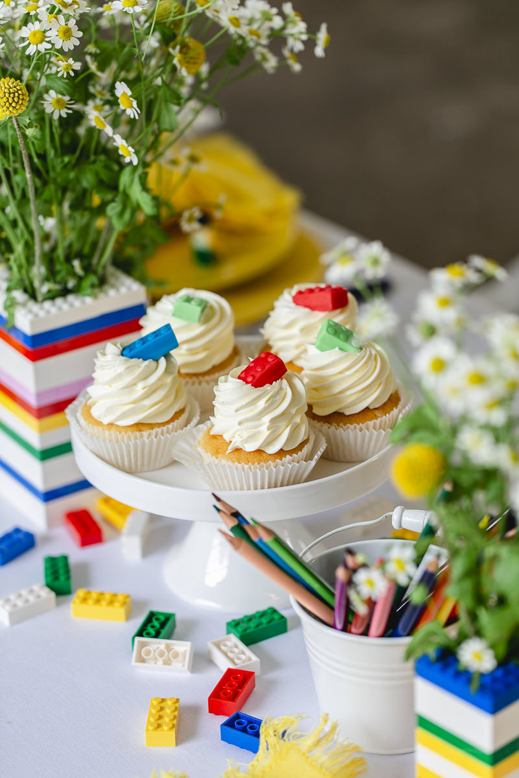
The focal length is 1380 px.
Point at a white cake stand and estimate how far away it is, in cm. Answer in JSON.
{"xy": [204, 544], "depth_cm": 76.8}
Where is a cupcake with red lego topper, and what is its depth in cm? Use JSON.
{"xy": [254, 429], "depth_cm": 70.7}
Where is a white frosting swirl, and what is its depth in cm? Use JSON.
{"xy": [135, 388], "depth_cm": 73.4}
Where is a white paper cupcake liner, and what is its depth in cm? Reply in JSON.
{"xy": [248, 471], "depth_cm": 70.8}
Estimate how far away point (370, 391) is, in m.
0.744
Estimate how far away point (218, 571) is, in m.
0.759
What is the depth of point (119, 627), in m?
0.749
